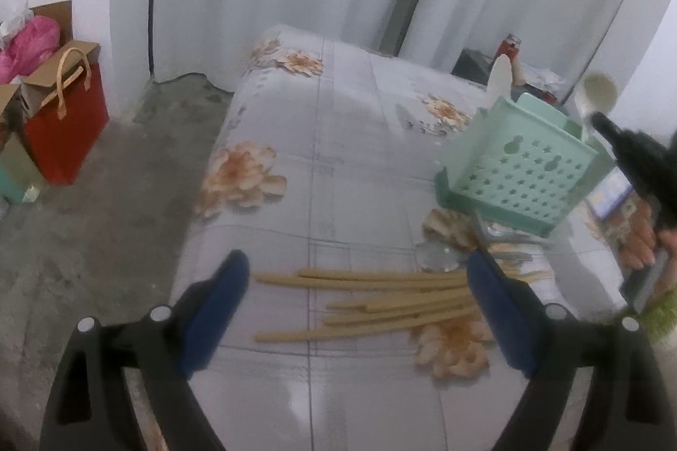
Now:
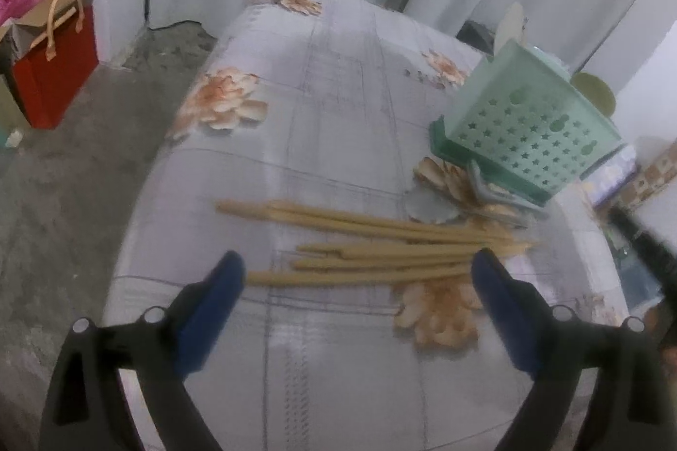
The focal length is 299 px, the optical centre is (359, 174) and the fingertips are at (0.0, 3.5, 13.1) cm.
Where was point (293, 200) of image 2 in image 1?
[318, 267]
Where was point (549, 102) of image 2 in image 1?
[540, 146]
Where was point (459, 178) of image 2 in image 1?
[464, 225]
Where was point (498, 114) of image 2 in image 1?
[495, 164]
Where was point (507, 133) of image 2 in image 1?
[505, 179]
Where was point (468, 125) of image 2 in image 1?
[468, 177]
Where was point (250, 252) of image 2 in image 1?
[287, 313]
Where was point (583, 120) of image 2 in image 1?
[574, 156]
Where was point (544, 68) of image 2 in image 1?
[533, 118]
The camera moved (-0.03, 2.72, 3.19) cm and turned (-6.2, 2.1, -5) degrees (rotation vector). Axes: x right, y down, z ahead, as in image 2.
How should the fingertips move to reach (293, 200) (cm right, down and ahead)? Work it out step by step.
In image 1: (318, 267)
Lens distortion: too large to triangulate
Depth ≈ 20.2 cm
Right of the camera = (x − centre x) × depth ÷ focal length = (293 − 359) × 20.2 ÷ 299 = -4.5 cm
Down from the camera = (y − centre y) × depth ÷ focal length = (200 − 174) × 20.2 ÷ 299 = 1.8 cm
Offset = (right, down, depth) − fingertips = (-4.5, 1.8, 20.2) − (0.0, 3.5, 13.1) = (-4.5, -1.7, 7.1) cm
Is that point where the fingertips would close? no
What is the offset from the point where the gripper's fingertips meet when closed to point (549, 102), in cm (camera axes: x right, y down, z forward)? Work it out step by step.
In image 1: (540, 146)
Lens distortion: too large to triangulate
Depth ≈ 22.9 cm
Right of the camera ≈ 17.5 cm
Down from the camera ≈ -6.6 cm
Offset = (right, down, depth) − fingertips = (17.5, -6.6, 22.9) − (0.0, 3.5, 13.1) = (17.5, -10.1, 9.8) cm
Is that point where the fingertips would close? no
